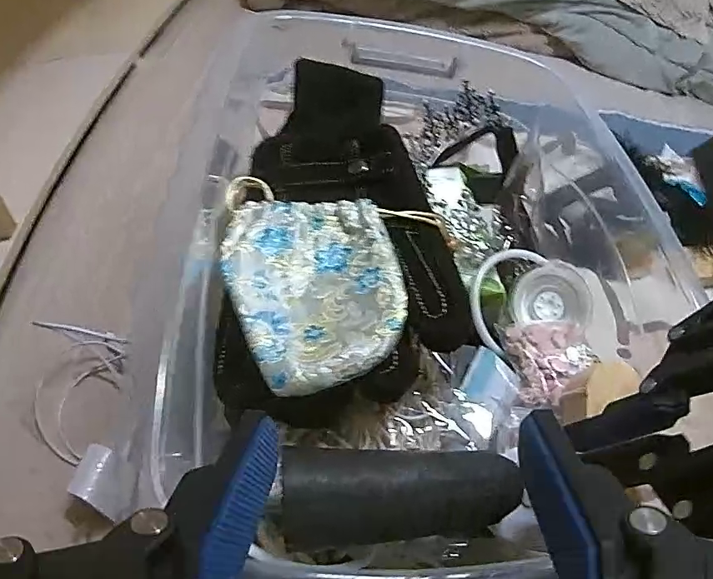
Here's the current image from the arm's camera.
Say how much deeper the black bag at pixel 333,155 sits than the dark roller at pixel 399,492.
Estimated 13.3 centimetres.
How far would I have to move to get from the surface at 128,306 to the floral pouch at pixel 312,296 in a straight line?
24.3 centimetres or so.
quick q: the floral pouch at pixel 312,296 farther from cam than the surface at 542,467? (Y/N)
Y.
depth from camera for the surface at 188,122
About 56.9 centimetres from the camera.
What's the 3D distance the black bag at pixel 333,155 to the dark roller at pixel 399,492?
Close to 21.8 centimetres.
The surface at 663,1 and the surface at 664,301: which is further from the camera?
The surface at 663,1 sits farther back.
